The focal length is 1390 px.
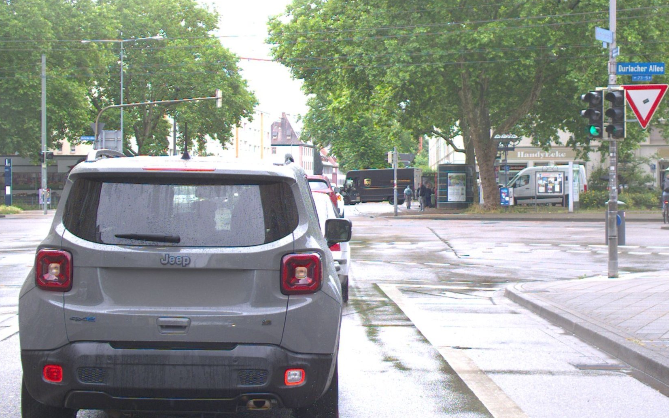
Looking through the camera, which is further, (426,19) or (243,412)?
(426,19)

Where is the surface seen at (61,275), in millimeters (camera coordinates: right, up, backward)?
(-1402, -341, -7143)

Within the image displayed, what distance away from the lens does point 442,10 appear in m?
73.9

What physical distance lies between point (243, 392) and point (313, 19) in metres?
60.4

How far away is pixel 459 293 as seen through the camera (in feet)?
65.6

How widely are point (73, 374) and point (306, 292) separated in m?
1.25

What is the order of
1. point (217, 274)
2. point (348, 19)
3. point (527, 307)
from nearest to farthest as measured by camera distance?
point (217, 274) → point (527, 307) → point (348, 19)

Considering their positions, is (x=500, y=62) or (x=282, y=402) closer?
(x=282, y=402)

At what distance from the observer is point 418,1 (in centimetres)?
6503

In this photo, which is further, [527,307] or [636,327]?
[527,307]

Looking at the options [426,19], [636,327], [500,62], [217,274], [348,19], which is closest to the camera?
[217,274]

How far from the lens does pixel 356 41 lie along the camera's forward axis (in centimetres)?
6632

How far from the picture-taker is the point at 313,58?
67.2 meters

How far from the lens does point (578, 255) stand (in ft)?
94.6

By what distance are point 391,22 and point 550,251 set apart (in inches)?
1380

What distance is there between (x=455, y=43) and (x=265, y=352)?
57.9m

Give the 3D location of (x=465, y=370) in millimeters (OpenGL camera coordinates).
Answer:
(1103, -1349, -11653)

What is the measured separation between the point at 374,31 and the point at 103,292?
57.8 metres

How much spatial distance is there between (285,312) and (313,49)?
2366 inches

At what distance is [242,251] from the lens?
6.91m

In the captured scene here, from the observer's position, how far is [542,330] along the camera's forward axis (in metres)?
15.0

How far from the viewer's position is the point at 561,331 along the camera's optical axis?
14957 millimetres

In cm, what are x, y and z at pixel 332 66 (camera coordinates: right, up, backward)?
(-8, 727, -7096)
